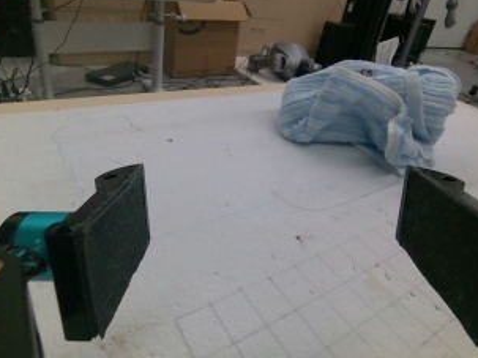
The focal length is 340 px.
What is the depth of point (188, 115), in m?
0.372
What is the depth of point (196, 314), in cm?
17.2
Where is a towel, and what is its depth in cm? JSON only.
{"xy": [366, 104], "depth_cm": 32.7}
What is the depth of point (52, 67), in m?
2.215
